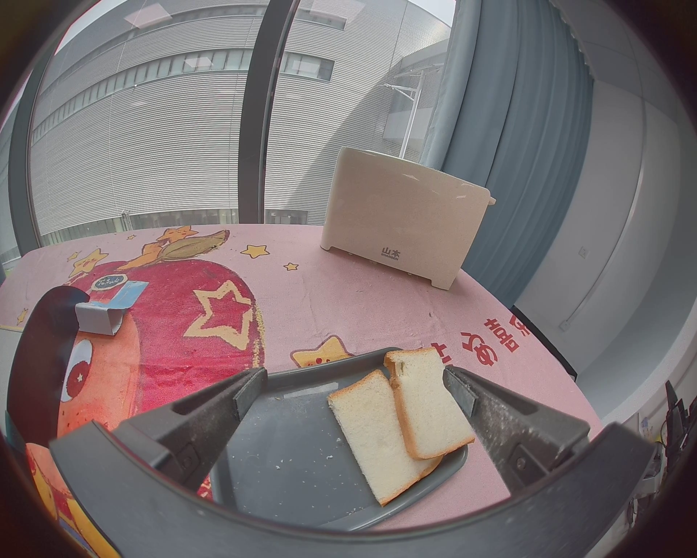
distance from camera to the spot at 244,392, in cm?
about 7.4 cm
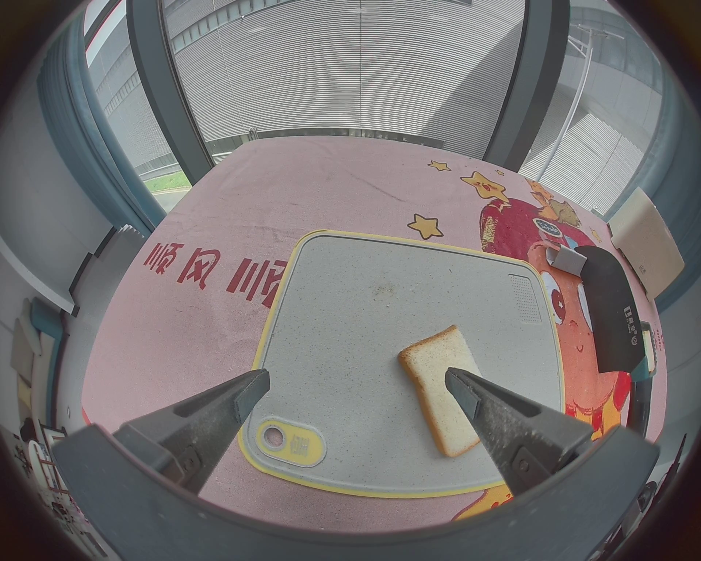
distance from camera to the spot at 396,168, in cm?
about 25.1 cm
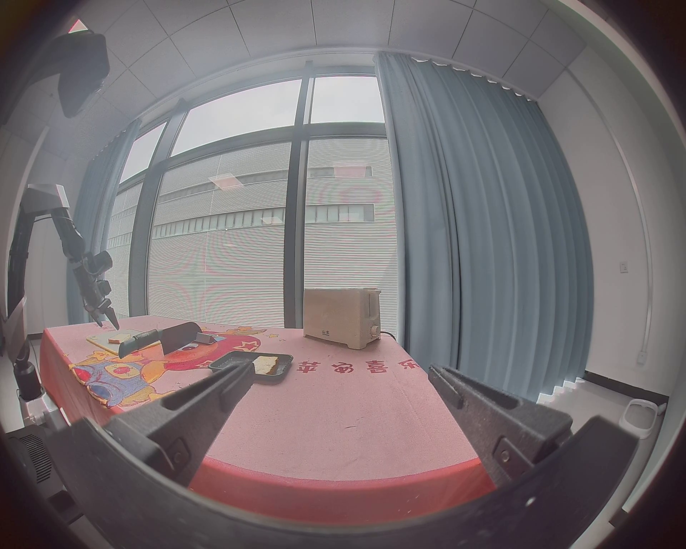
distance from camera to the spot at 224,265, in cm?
about 107.1 cm
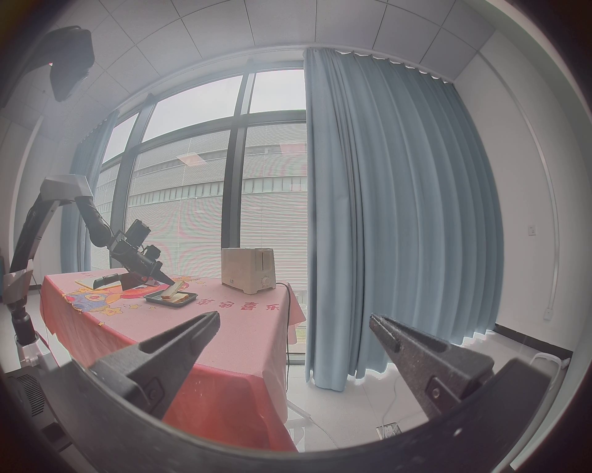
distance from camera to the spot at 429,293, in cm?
about 87.4 cm
